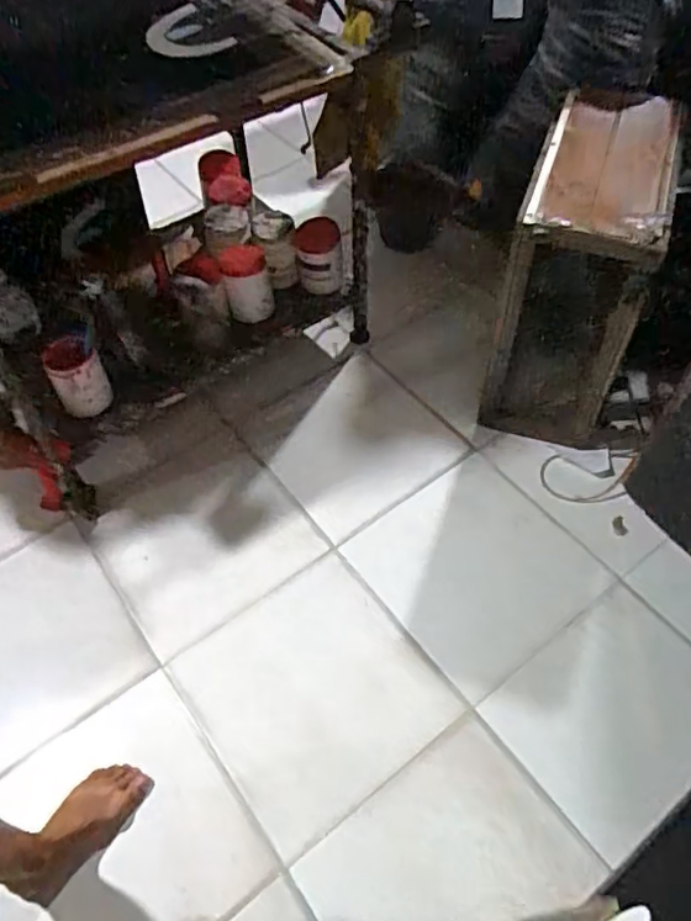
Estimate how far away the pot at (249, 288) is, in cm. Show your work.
Endpoints: (236, 244), (257, 324)
Actual size ≈ 18.7 cm
Size in pixels = √((257 − 236)² + (324 − 244)²) = 83 px
Focal length ≈ 700 px
Distance from the camera = focal length × actual size / size in pixels = 700 × 18.7 / 83 = 157.7 cm
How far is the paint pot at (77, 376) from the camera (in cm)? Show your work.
Endpoints: (59, 338), (96, 417)
Actual size ≈ 17.6 cm
Size in pixels = √((96 − 59)² + (417 − 338)²) = 87 px
Distance from the camera = focal length × actual size / size in pixels = 700 × 17.6 / 87 = 141.6 cm
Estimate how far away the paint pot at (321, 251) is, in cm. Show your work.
Endpoints: (315, 216), (324, 296)
Actual size ≈ 18.3 cm
Size in pixels = √((324 − 315)² + (296 − 216)²) = 81 px
Distance from the camera = focal length × actual size / size in pixels = 700 × 18.3 / 81 = 158.1 cm
